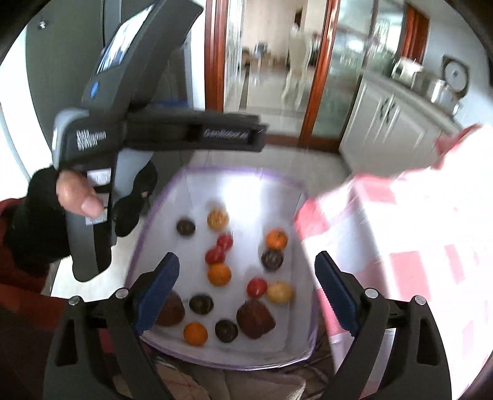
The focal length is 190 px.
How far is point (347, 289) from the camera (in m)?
0.071
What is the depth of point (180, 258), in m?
0.353
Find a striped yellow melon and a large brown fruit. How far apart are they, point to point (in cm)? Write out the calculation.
Striped yellow melon: at (217, 218), depth ≈ 39.1 cm
Large brown fruit: at (255, 318), depth ≈ 25.5 cm
Offset across the image ≈ 16.5 cm
Depth offset = 39.1 - 25.5 = 13.6 cm
Straight-line distance = √(offset across the image² + depth offset²) = √(16.5² + 13.6²) = 21.4 cm
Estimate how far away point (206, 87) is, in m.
1.150
